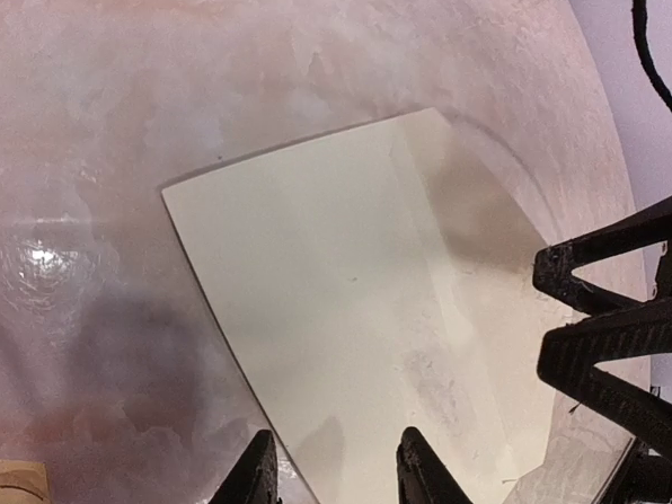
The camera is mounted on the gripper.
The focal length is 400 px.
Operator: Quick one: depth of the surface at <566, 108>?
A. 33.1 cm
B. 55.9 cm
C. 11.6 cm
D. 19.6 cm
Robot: A
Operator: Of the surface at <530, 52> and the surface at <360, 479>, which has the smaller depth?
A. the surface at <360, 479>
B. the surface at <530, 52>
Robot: A
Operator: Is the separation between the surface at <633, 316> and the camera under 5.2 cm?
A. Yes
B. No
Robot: B
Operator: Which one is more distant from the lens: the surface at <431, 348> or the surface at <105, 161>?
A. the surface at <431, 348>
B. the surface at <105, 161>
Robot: A
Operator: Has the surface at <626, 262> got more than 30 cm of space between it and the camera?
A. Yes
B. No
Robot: A
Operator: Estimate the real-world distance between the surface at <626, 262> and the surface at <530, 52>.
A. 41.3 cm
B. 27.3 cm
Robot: B
